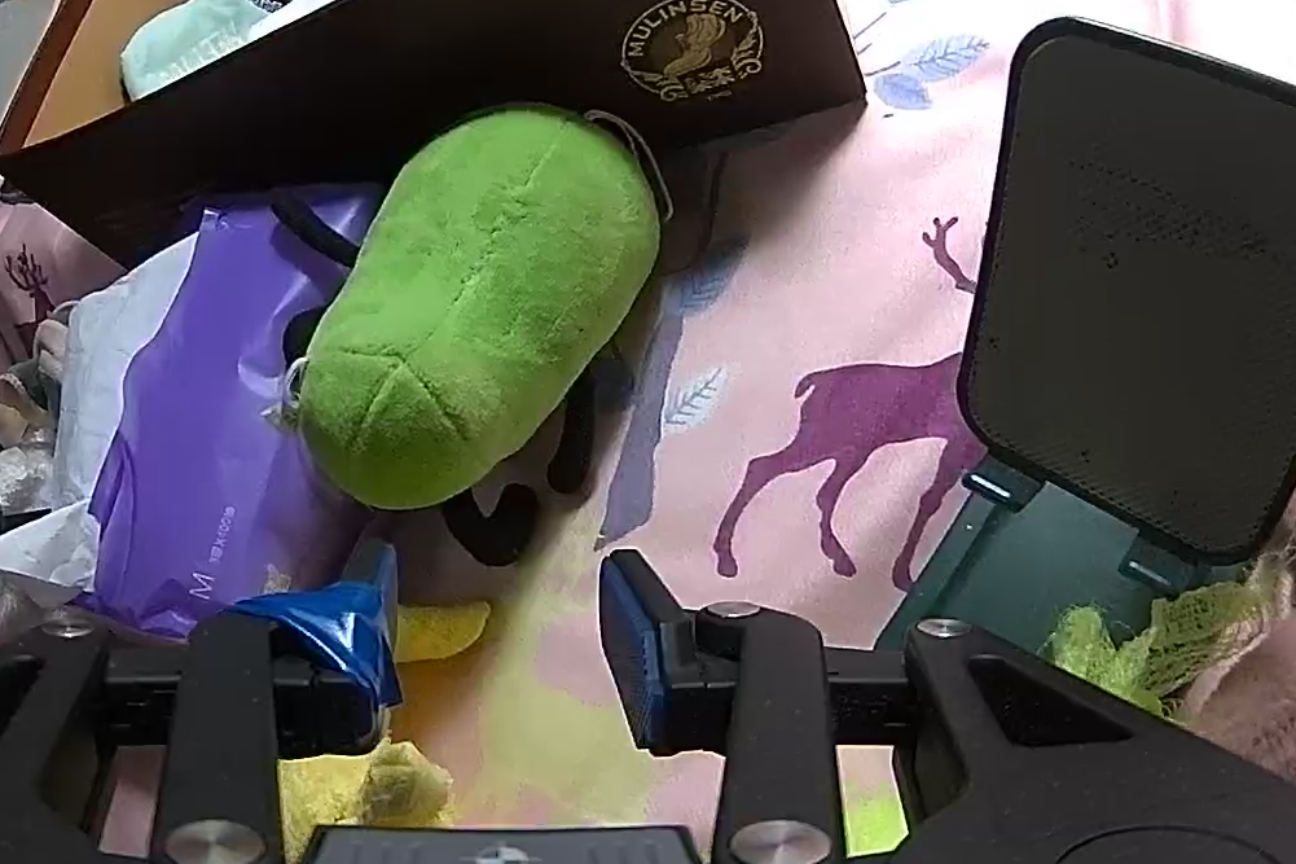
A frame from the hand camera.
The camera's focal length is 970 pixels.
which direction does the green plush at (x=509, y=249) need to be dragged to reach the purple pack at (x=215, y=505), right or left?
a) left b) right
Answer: a)
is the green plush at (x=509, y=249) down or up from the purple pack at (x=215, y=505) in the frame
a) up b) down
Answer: a)
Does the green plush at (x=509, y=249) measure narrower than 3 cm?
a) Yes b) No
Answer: b)
